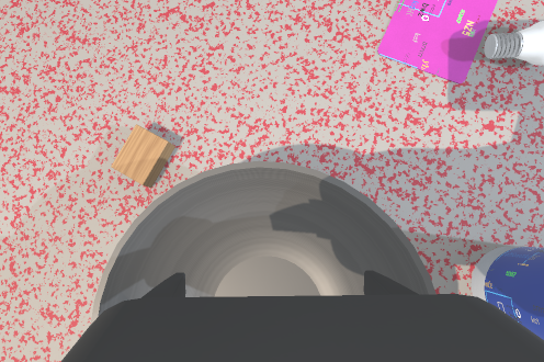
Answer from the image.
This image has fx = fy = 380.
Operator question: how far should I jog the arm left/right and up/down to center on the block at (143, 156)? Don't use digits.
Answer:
Left seven centimetres / up four centimetres.
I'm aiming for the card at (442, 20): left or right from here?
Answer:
Right.
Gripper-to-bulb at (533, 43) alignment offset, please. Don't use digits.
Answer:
Right fifteen centimetres / up ten centimetres.
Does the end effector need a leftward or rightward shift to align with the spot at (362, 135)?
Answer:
Right.
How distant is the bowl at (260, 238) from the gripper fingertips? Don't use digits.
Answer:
Eight centimetres.
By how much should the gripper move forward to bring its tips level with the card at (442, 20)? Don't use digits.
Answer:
Ten centimetres.
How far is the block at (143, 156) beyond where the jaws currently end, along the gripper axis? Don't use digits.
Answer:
Nine centimetres.
